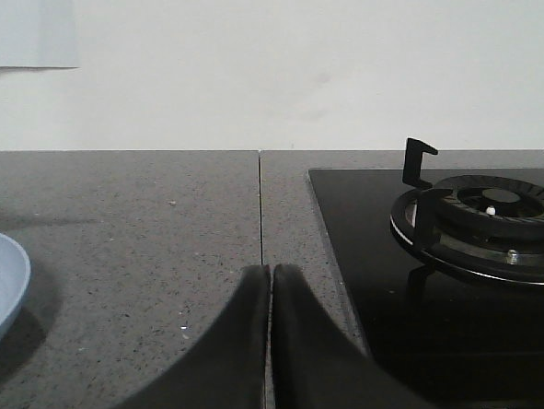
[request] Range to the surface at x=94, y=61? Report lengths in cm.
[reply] 61.4 cm.
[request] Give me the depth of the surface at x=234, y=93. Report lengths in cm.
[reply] 63.3 cm.
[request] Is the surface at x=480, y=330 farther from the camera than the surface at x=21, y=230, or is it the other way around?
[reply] The surface at x=21, y=230.
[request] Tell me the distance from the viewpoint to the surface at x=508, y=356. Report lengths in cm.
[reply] 27.1 cm.
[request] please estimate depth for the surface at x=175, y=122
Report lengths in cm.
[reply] 65.0 cm.
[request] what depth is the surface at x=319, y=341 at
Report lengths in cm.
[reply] 8.2 cm.
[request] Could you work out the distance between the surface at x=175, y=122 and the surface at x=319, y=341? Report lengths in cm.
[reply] 60.3 cm.
